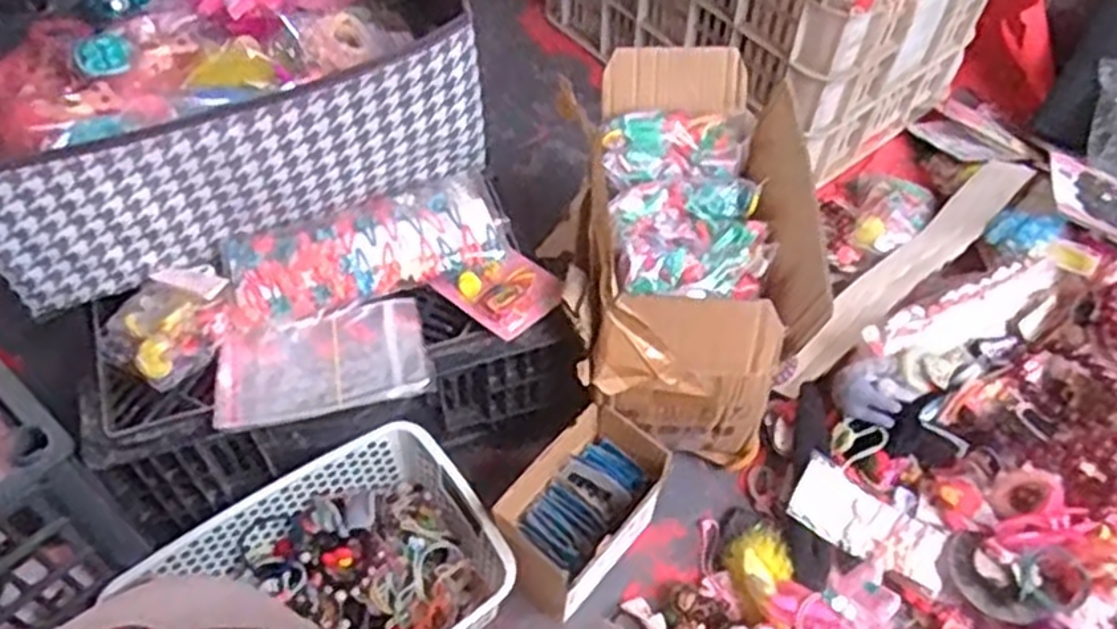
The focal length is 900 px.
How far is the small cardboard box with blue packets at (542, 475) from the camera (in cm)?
78.7
